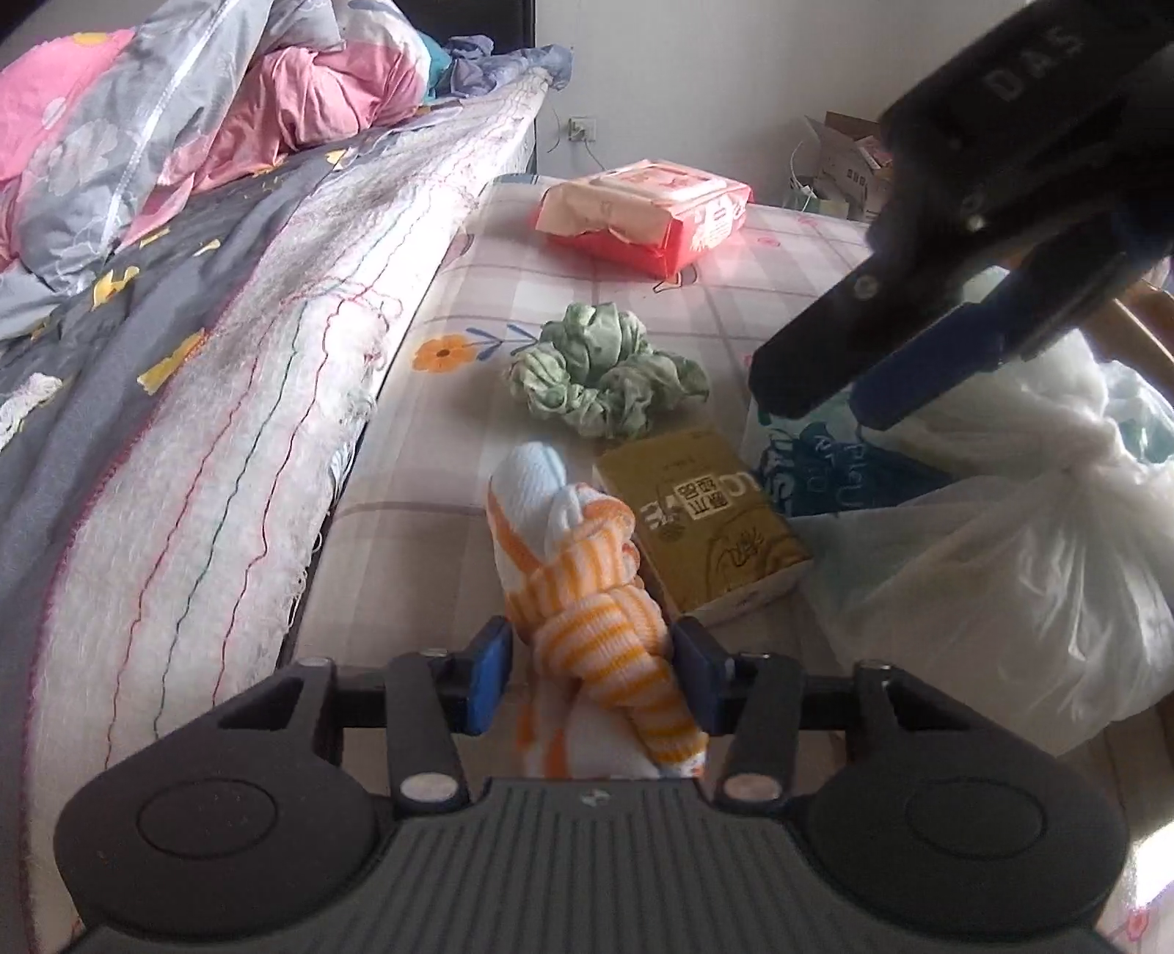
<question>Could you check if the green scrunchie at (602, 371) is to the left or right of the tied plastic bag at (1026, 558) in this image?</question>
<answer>Left</answer>
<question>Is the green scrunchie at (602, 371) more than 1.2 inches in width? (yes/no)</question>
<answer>Yes</answer>
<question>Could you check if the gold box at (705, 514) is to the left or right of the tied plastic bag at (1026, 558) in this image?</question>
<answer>Left</answer>
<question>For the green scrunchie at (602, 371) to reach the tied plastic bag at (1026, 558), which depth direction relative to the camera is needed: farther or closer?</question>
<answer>Closer</answer>
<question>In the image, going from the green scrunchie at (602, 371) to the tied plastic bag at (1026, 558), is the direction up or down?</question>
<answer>Down</answer>
